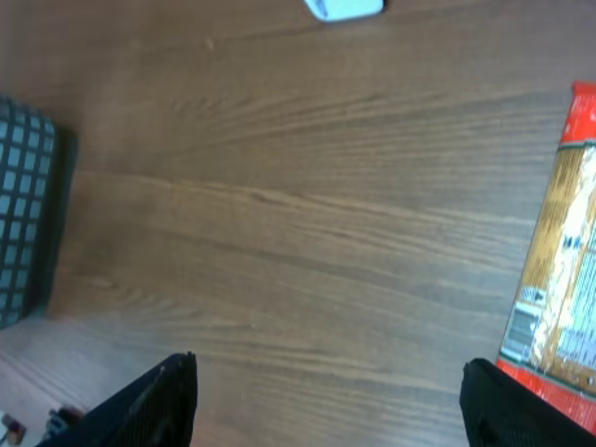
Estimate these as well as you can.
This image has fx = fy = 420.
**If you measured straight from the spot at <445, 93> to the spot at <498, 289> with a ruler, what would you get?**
20.2 cm

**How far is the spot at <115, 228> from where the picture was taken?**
66.5 cm

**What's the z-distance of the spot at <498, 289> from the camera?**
36.3 cm

